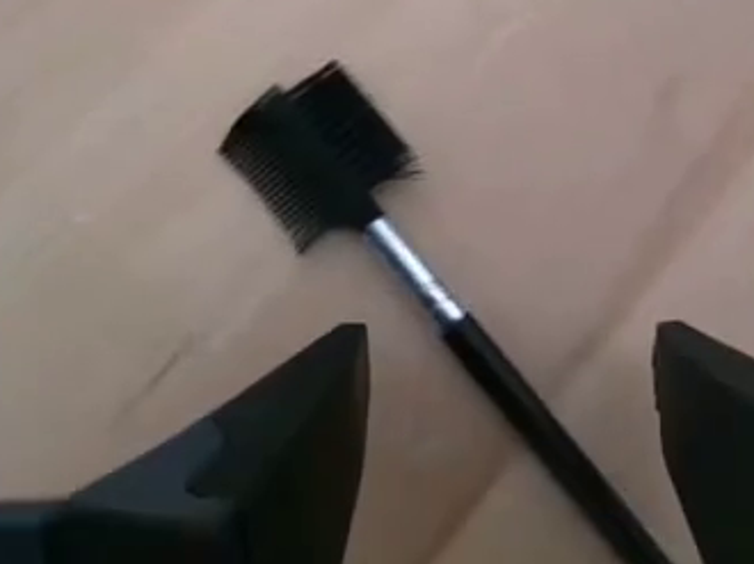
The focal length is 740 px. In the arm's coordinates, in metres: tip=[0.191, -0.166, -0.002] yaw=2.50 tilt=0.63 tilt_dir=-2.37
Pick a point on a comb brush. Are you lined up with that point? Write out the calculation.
Comb brush: pixel (419, 270)
Spot straight below the gripper: (501, 369)
Gap right in the picture ≈ -0.013 m
Gap up in the picture ≈ 0.016 m
Picture right, in the arm's axes = (cos(yaw), sin(yaw)) = (cos(2.50), sin(2.50)) = (-0.801, 0.598)
Picture up, in the arm's axes = (-sin(yaw), cos(yaw)) = (-0.598, -0.801)
Move = gap right · picture right + gap up · picture up = -0.013 · (-0.801, 0.598) + 0.016 · (-0.598, -0.801) = (0.001, -0.021) m
Target = tip + move = (0.191, -0.166) + (0.001, -0.021) = (0.192, -0.187) m
Length of the move = √(0.001² + (-0.021)²) = 0.021 m
Lined up (within 0.02 m)? 0.021 ≥ 0.02, so no
